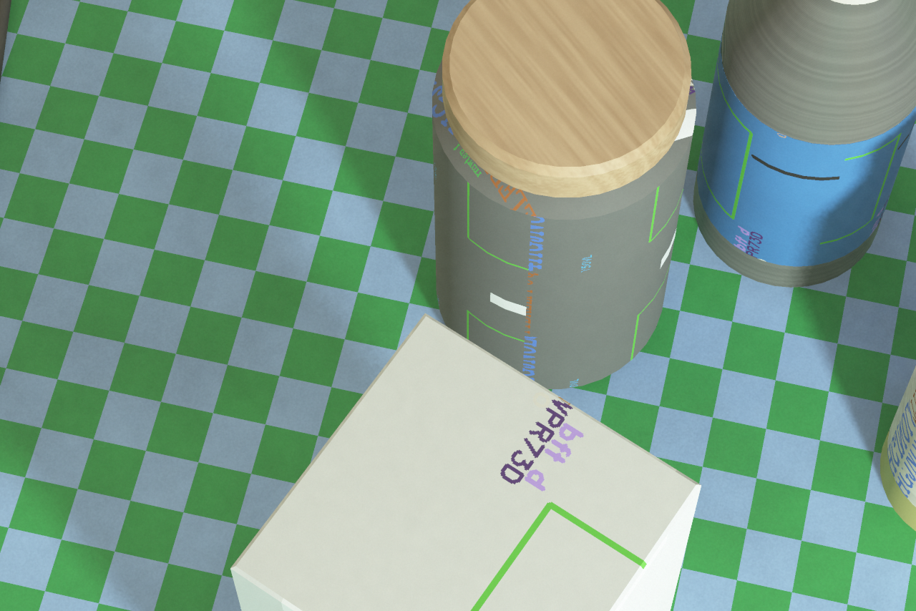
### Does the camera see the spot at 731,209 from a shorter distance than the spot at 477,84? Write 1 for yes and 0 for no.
0

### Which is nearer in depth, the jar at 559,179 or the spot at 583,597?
the spot at 583,597

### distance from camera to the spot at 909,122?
27.0 in

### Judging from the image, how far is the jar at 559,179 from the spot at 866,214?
5.6 in

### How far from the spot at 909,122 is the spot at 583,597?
9.9 in

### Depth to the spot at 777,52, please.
25.8 in

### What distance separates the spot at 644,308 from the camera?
28.0 in

